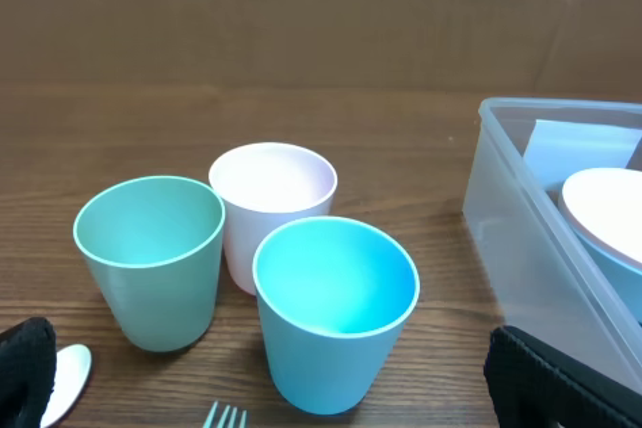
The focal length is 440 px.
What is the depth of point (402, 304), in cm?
20.3
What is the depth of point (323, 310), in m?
0.261
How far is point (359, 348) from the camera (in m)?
0.183
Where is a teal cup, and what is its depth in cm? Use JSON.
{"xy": [148, 225], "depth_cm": 27.4}
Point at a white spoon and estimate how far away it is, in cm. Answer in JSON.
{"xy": [73, 355], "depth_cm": 25.1}
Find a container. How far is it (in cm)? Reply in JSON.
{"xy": [549, 138], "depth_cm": 33.3}
